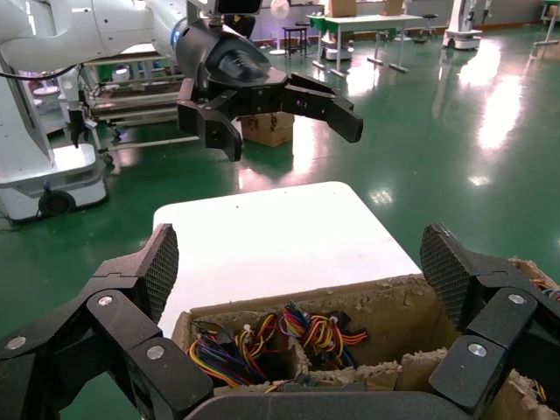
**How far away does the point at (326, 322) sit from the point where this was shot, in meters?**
0.38 meters

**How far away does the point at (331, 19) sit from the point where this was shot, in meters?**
4.74 meters

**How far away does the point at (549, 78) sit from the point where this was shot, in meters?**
4.18 meters

